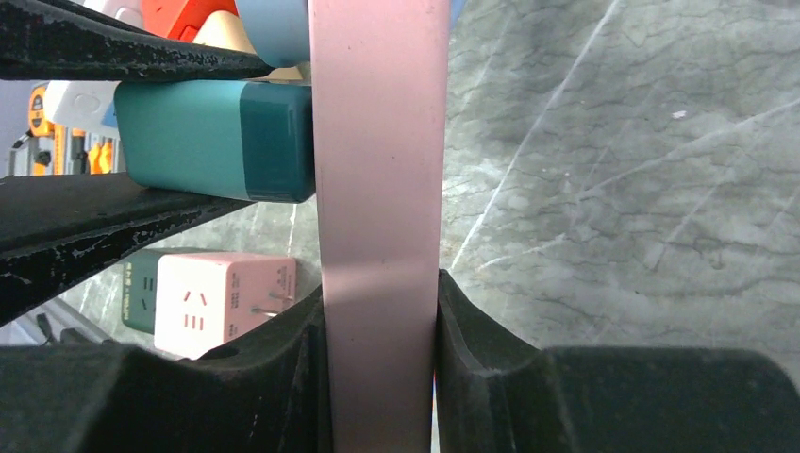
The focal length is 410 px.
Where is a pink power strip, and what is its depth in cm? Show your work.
Pixel: (377, 189)
Opposite edges: (319, 226), (440, 226)
Span in pixels = 440 - 319 = 121 px
Physical span ≈ 2.6 cm
Depth = focal length × physical span / span in pixels = 410 × 2.6 / 121 = 8.8 cm
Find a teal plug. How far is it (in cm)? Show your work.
Pixel: (217, 139)
Opposite edges: (214, 80), (214, 195)
Span in pixels = 195 - 80 = 115 px
Physical span ≈ 2.5 cm
Depth = focal length × physical span / span in pixels = 410 × 2.5 / 115 = 8.9 cm
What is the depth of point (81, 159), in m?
0.433
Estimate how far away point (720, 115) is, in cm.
15.6
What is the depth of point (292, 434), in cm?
7.5
